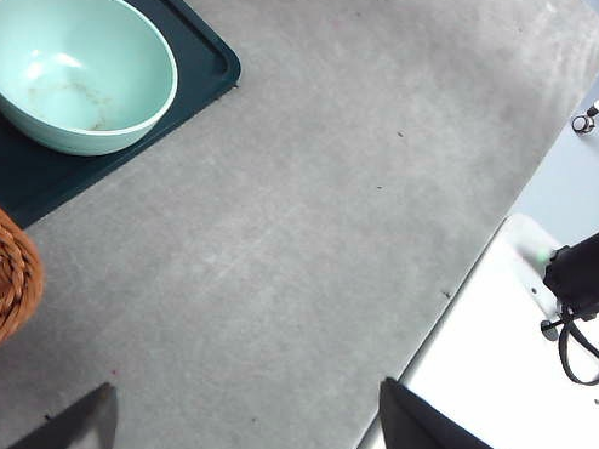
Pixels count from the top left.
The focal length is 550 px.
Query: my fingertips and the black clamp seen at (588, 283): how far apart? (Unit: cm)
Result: 44.8
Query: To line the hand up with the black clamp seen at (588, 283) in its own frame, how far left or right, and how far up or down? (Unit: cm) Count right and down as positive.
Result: 28.5, 10.8
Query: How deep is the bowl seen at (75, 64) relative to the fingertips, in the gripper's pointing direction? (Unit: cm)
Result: 31.7
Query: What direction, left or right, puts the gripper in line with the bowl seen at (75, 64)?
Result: left
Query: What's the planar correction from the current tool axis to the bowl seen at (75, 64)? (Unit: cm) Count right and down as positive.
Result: -12.6, -6.6
